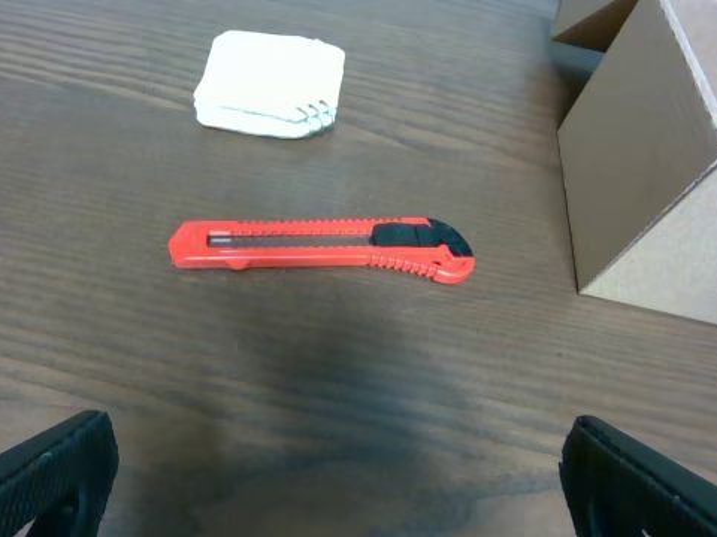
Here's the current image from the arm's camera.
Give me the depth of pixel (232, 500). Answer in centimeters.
I'd say 17.4 cm.

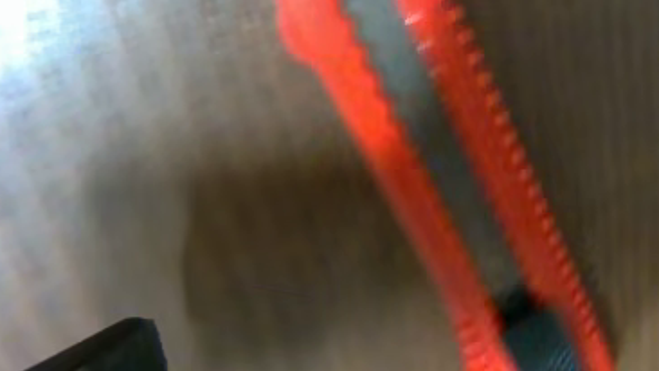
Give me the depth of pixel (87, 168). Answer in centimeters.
I'd say 10.3 cm.

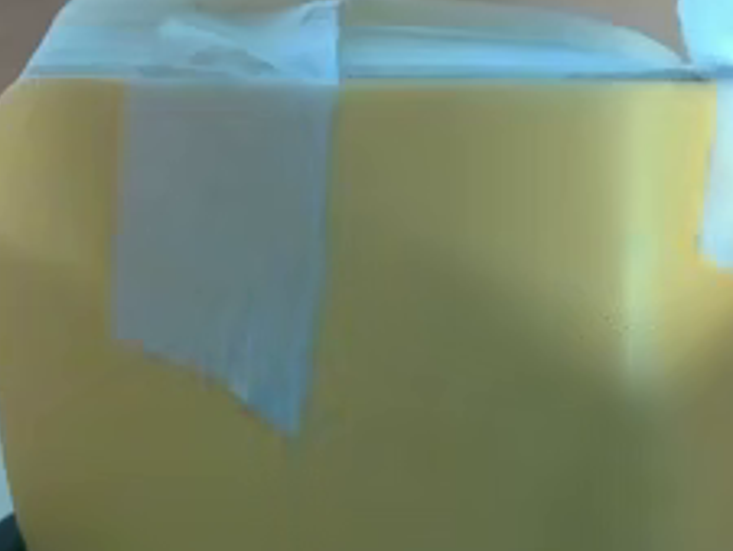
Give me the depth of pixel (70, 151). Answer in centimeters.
I'd say 8.5 cm.

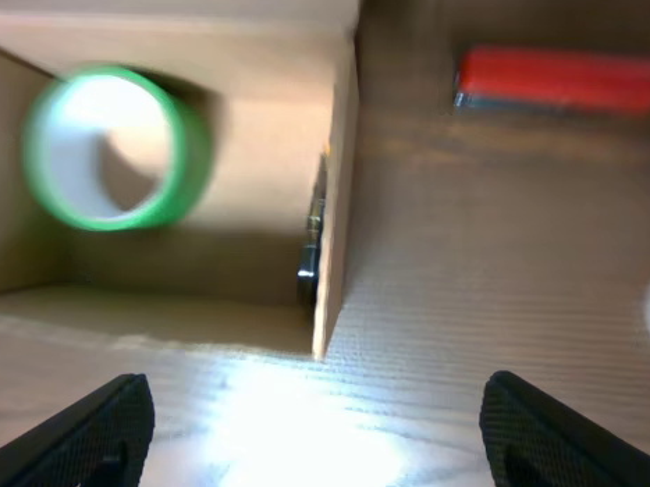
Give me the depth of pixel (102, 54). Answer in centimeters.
I'd say 22.5 cm.

